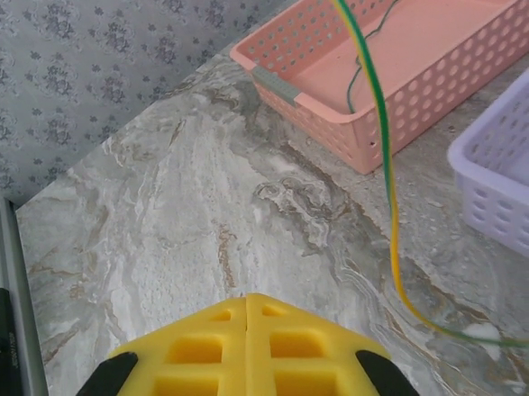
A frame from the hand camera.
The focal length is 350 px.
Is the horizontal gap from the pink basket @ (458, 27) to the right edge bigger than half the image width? no
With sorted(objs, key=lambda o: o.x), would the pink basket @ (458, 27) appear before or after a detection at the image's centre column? after
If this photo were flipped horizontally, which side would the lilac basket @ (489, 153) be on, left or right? left
